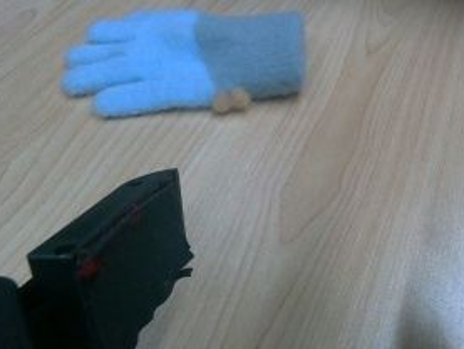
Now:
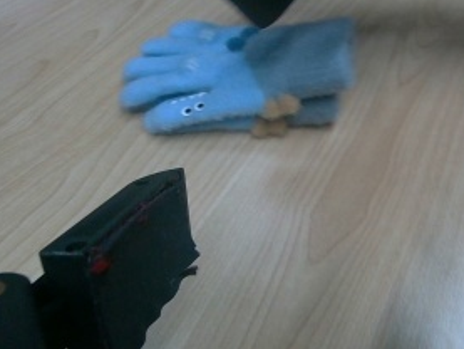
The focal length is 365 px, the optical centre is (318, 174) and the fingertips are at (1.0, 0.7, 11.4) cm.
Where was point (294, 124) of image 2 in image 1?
[259, 97]
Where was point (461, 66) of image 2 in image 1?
[430, 31]
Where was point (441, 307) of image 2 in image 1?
[423, 279]
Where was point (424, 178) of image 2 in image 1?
[399, 147]
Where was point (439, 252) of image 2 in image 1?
[418, 222]
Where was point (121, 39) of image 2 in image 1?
[63, 18]
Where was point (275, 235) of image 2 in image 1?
[244, 217]
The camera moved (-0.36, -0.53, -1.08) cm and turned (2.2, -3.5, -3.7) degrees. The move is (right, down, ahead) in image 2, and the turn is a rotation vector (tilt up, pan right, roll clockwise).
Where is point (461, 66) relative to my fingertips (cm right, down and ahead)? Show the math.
Same point in image 1: (430, 31)
Lens distortion: small
With the camera's turn undone = (430, 31) rotated by (-2.2, 3.5, 3.7) degrees = (462, 52)
Disparity in y = 52 − 66 = -14 px
Pixels from centre = 52 − 174 = -122 px
Depth = (focal length × move down − pixels from centre × move ahead) ÷ disparity = (365 × (-0.53) − (-122) × (-1.08)) ÷ (-14) = (-193.45 − 131.76) ÷ (-14) = -325.21 ÷ (-14) = 23.2 cm
Right of the camera = (x − centre x) × depth ÷ focal length = (461 − 318) × 23.2 ÷ 365 = 9.1 cm
Down from the camera = (y − centre y) × depth ÷ focal length = (66 − 174) × 23.2 ÷ 365 = -6.9 cm
Offset = (right, down, depth) − fingertips = (9.1, -6.9, 23.2) − (1.0, 0.7, 11.4) = (8.1, -7.6, 11.8) cm
Between the fingers? no
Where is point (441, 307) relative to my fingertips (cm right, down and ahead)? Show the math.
Same point in image 1: (423, 279)
Lens distortion: small
With the camera's turn undone = (423, 279) rotated by (-2.2, 3.5, 3.7) degrees = (441, 304)
Disparity in y = 304 − 307 = -3 px, too small to triangulate
Estimated depth ≈ 14.0 cm
Right of the camera = (x − centre x) × depth ÷ focal length = (441 − 318) × 14.0 ÷ 365 = 4.7 cm
Down from the camera = (y − centre y) × depth ÷ focal length = (307 − 174) × 14.0 ÷ 365 = 5.1 cm
Offset = (right, down, depth) − fingertips = (4.7, 5.1, 14.0) − (1.0, 0.7, 11.4) = (3.7, 4.4, 2.6) cm
Between the fingers? no
